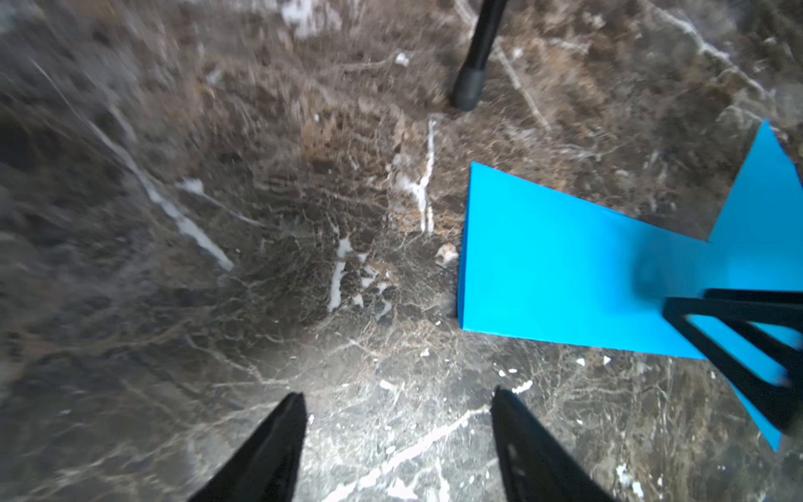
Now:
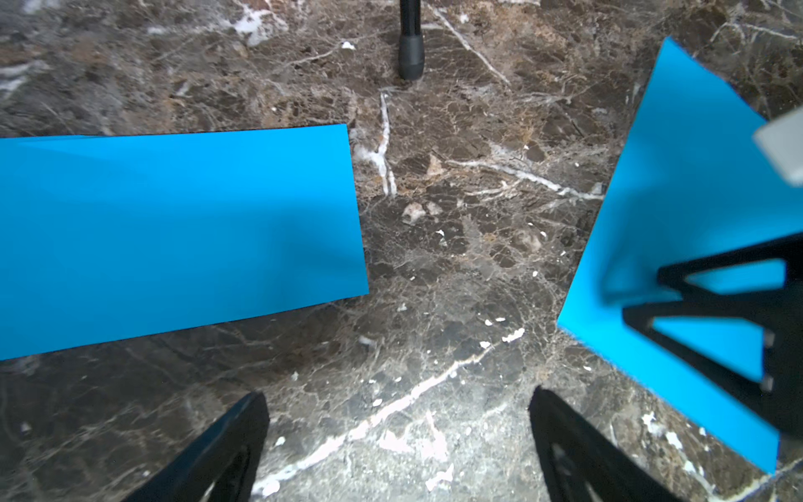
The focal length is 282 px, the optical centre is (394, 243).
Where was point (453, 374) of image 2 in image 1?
[464, 423]
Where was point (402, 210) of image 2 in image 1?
[436, 250]
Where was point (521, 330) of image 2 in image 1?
[529, 382]
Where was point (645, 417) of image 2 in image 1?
[619, 468]
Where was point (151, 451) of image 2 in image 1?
[143, 499]
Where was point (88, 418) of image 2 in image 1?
[68, 460]
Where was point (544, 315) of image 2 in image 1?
[550, 369]
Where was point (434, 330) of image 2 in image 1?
[452, 378]
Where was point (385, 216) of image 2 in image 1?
[419, 255]
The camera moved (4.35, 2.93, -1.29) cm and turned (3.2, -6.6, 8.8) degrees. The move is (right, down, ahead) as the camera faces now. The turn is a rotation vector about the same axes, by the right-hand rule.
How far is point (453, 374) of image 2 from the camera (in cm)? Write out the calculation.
In image 1: (464, 423)
Lens distortion: small, but non-square pixels can throw off triangulation
Estimated depth: about 17.8 cm
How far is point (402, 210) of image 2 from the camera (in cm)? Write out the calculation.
In image 1: (436, 250)
Lens distortion: small
Without the rotation = (436, 250) rotated by (-3.2, 6.6, -8.8) degrees = (472, 257)
Shift in x = 472 - 402 = 70 px
Pixels from centre = 472 - 394 = 78 px
Depth = (focal length * move right - pixels from centre * move ahead) / shift = (282 * 4.35 - 78 * (-1.29)) / 70 = (1226.7 - (-100.62)) / 70 = 1327.32 / 70 = 19.0 cm
